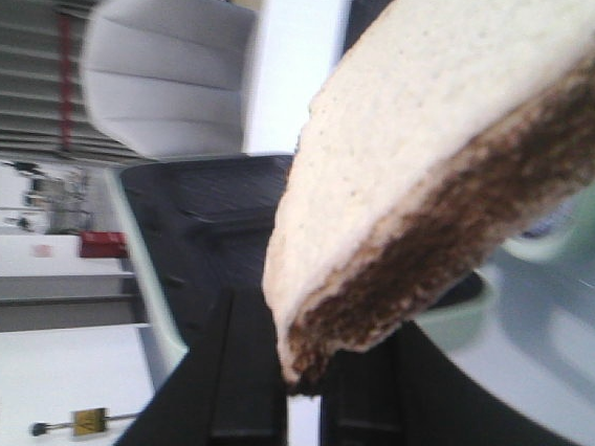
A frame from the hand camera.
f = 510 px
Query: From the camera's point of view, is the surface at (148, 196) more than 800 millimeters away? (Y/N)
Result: N.
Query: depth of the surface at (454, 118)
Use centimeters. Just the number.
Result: 7.3
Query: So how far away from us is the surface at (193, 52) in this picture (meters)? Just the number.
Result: 1.544
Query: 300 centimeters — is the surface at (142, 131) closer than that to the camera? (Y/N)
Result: Y.
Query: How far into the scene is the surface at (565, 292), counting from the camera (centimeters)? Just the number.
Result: 31.9
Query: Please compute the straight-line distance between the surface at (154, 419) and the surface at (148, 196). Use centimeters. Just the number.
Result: 27.8
